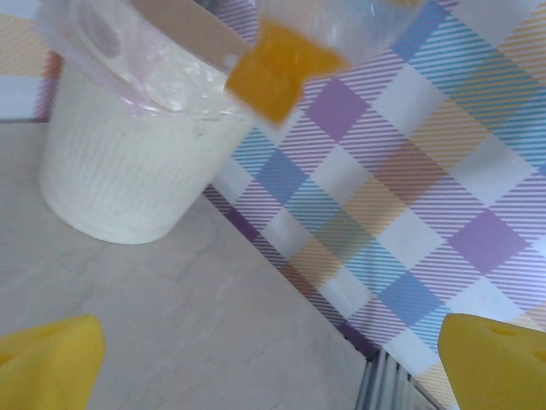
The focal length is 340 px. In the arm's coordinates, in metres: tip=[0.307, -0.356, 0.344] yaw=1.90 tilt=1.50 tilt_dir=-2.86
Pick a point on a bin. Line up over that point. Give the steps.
Bin: pixel (119, 179)
Where the gripper would land: below the image
Gap right in the image ≈ -0.090 m
Gap up in the image ≈ 0.302 m
Image right, in the arm's axes = (cos(yaw), sin(yaw)) = (cos(1.90), sin(1.90)) = (-0.323, 0.946)
Image up, in the arm's axes = (-sin(yaw), cos(yaw)) = (-0.946, -0.323)
Move = gap right · image right + gap up · image up = -0.090 · (-0.323, 0.946) + 0.302 · (-0.946, -0.323) = (-0.257, -0.183) m
Goal = tip + move = (0.307, -0.356) + (-0.257, -0.183) = (0.050, -0.539) m
Length of the move = √((-0.257)² + (-0.183)²) = 0.315 m
Lined up before moving (within 0.02 m)? 0.315 ≥ 0.02, so no
